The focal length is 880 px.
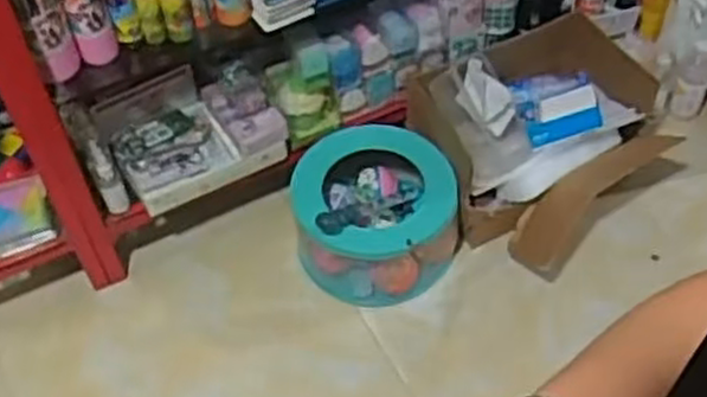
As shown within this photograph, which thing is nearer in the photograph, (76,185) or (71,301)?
(76,185)

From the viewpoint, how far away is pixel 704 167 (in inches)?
69.26

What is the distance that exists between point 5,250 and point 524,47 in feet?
3.256

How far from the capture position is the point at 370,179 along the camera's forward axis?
5.325ft

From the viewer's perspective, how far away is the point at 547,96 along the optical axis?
1.654 meters

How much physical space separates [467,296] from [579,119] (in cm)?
37.4

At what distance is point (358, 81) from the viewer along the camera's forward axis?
158.0 centimetres

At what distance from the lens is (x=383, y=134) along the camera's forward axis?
1566mm

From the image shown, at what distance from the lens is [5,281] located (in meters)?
1.552

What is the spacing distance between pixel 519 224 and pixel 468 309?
176mm

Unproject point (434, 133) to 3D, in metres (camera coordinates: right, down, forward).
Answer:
(0.149, -0.121, 1.620)

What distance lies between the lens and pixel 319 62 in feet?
4.962

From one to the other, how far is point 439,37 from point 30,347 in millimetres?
900

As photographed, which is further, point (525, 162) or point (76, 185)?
point (525, 162)

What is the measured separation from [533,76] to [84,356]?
96.9 centimetres

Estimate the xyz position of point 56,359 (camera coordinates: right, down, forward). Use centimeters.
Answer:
(-49.9, 27.0, 148.6)

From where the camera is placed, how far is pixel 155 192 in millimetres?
1473

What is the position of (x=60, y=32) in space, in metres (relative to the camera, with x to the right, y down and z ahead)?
(-0.415, -0.235, 1.249)

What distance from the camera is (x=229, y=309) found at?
60.85 inches

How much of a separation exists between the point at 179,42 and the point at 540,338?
0.792 meters
